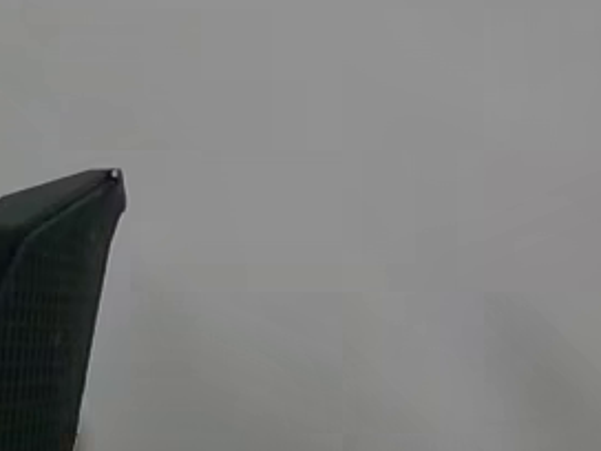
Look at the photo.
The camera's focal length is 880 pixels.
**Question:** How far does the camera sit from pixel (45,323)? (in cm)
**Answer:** Pixel (45,323) sits about 8.1cm away.

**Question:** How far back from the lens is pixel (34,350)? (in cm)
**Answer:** I'd say 7.8cm.

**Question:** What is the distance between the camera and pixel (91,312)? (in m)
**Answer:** 0.098m or so.

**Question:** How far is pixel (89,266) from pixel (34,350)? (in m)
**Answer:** Around 0.018m.

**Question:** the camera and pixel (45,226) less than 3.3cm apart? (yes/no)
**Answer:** no

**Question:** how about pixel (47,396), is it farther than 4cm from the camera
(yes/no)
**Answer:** yes

